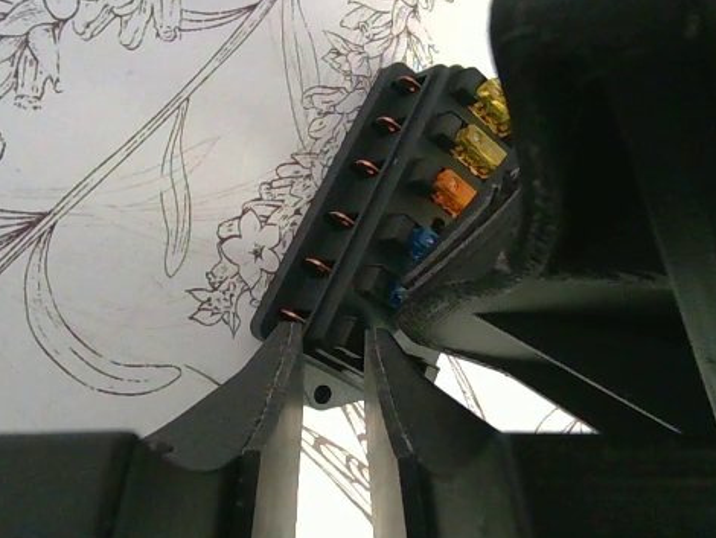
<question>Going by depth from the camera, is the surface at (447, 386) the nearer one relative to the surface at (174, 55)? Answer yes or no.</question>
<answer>No.</answer>
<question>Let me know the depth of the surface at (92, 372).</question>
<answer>5.7 in.</answer>
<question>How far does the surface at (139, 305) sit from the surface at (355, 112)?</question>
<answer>3.4 in.</answer>
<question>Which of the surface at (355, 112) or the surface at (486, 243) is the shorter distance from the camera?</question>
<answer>The surface at (486, 243).</answer>
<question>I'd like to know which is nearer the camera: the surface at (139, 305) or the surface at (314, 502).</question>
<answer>The surface at (139, 305).</answer>
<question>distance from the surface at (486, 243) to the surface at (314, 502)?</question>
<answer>4.4 in.</answer>
